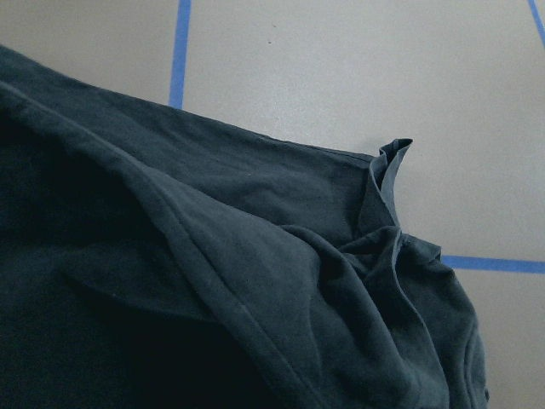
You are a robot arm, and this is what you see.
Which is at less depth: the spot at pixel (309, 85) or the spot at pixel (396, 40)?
the spot at pixel (309, 85)
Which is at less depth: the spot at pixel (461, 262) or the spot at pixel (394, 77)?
the spot at pixel (461, 262)
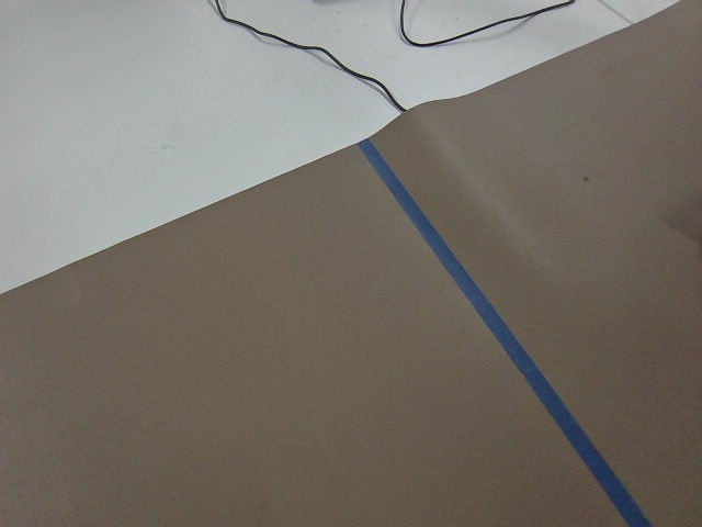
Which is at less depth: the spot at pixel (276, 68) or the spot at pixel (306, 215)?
the spot at pixel (306, 215)
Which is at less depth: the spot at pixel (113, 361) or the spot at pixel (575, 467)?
the spot at pixel (575, 467)
